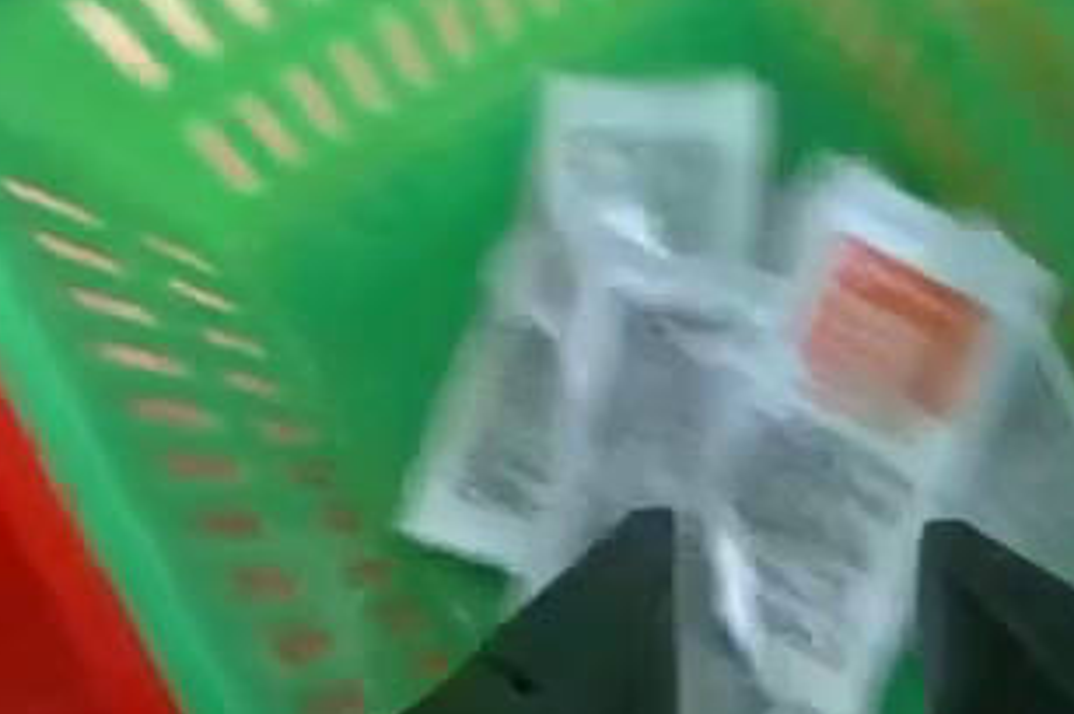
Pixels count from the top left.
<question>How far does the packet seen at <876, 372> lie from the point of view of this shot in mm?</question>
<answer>about 136 millimeters</answer>
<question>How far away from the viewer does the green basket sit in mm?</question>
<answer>about 136 millimeters</answer>
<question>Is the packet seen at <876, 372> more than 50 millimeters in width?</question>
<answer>no</answer>
